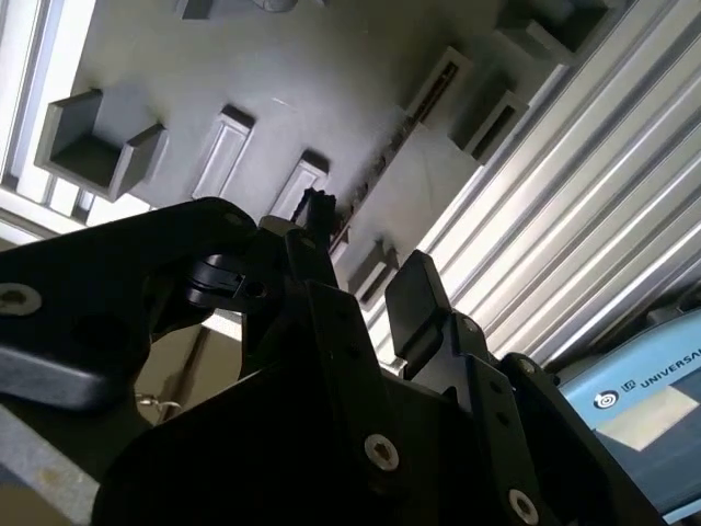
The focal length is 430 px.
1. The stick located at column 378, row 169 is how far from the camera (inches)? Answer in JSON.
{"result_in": 9.4}
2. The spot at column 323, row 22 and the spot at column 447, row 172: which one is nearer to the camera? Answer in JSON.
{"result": "spot at column 323, row 22"}
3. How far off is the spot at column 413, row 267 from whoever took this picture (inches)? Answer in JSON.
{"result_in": 5.9}
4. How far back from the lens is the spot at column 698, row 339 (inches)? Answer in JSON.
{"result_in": 11.0}
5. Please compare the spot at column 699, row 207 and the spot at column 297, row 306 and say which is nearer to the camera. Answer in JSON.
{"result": "spot at column 297, row 306"}
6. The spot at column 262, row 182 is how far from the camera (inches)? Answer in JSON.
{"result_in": 9.7}
